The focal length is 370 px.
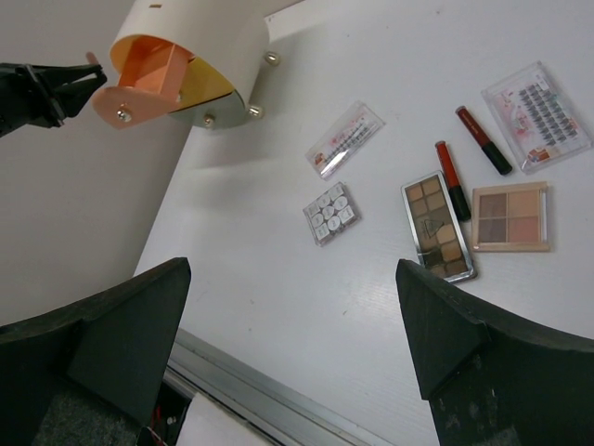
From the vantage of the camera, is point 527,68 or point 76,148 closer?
point 527,68

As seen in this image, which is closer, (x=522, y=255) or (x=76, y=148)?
(x=522, y=255)

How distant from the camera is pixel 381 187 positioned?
473mm

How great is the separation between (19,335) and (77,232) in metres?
0.826

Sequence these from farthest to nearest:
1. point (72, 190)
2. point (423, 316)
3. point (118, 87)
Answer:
1. point (72, 190)
2. point (118, 87)
3. point (423, 316)

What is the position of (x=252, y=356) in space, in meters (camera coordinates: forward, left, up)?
(0.511, 0.074, -0.191)

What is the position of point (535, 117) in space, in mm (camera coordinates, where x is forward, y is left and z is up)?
(380, -243, 108)

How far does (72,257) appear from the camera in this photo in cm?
76.9

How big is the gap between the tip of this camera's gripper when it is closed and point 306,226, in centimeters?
38.2

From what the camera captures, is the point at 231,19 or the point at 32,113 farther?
the point at 231,19

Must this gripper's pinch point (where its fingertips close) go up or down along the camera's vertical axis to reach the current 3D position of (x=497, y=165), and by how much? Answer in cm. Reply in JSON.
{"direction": "up", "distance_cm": 7.7}

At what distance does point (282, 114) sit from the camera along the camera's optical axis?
66.5cm

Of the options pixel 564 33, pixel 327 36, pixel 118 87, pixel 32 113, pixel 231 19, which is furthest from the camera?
pixel 327 36

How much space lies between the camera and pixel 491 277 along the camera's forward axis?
0.354 meters

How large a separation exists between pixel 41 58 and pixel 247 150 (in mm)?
447

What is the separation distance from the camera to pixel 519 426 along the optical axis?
0.068 metres

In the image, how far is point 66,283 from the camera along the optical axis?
76.4 centimetres

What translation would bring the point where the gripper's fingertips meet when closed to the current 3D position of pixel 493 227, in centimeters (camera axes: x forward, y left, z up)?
(21.6, -19.5, 1.2)

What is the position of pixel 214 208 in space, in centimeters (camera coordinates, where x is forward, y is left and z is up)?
(69.5, 17.2, 2.2)

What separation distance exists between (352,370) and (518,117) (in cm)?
33.4

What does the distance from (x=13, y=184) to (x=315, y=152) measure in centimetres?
58.6

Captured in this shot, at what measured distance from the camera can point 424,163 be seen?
1.461 feet

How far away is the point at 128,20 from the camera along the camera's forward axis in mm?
590

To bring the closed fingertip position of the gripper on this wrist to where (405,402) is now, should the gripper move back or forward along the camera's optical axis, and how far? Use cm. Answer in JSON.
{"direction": "forward", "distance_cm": 21.5}

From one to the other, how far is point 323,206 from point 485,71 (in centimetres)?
26.3

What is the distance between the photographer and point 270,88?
72.2cm

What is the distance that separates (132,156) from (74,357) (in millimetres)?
864
